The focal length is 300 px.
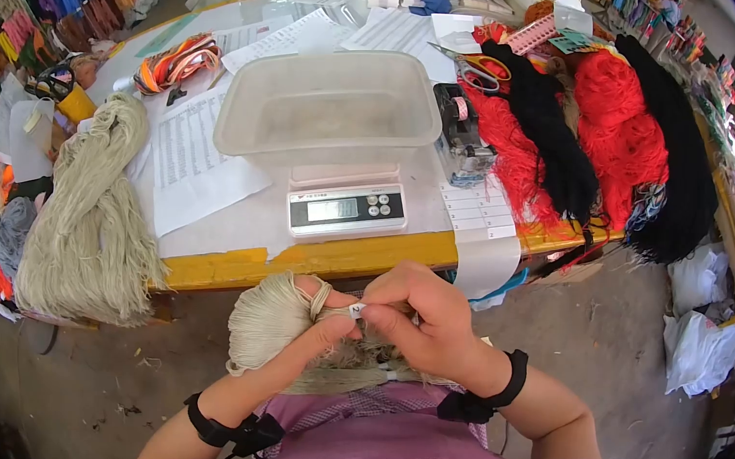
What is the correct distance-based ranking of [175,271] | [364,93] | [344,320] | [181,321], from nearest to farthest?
[344,320], [175,271], [364,93], [181,321]

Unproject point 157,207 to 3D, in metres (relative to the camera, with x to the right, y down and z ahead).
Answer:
(-0.336, -0.038, 0.393)

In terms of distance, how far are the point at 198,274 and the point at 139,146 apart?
12.11 inches

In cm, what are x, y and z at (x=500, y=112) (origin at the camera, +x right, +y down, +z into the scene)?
(24.6, -21.2, 47.9)

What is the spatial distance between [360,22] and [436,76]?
0.818 ft

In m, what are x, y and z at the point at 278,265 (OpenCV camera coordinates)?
(-0.114, 0.046, 0.371)

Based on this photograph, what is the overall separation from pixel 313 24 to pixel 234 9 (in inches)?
14.00

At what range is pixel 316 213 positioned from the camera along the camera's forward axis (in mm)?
371

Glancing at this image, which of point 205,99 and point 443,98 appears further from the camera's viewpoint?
point 205,99

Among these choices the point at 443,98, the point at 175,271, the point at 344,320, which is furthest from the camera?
the point at 443,98

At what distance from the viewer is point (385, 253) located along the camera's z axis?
1.242 feet

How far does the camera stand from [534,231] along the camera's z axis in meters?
0.40

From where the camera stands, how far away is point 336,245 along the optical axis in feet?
1.25

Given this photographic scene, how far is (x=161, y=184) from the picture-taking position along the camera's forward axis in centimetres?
41.2

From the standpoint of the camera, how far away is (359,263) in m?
0.37

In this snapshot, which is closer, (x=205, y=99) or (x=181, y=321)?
(x=205, y=99)

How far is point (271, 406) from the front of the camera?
1.379 ft

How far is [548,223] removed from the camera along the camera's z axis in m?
0.41

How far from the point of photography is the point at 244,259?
0.37m

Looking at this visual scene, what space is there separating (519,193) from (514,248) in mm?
92

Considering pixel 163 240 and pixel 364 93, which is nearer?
pixel 163 240

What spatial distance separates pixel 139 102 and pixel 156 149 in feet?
0.53

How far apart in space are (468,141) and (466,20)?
0.41 metres
